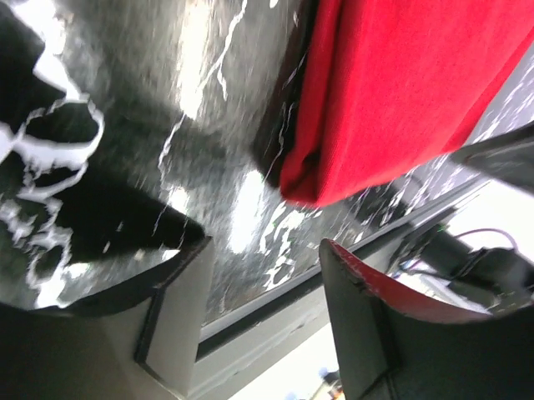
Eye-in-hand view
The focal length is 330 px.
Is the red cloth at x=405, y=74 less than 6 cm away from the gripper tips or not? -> No.
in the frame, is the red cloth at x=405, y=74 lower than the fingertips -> No.
